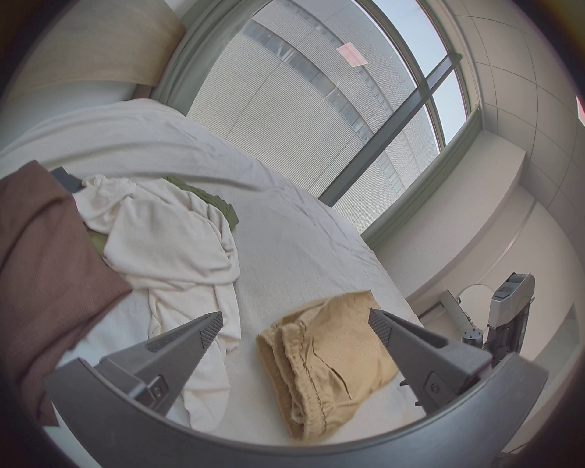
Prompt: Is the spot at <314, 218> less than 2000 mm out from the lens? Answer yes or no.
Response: Yes.

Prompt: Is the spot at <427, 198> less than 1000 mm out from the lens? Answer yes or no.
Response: No.

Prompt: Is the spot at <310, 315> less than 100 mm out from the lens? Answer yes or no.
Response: No.

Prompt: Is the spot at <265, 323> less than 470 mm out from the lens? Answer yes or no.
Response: Yes.

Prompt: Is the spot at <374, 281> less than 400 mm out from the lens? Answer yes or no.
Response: No.

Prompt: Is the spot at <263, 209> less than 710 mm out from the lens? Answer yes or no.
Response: Yes.

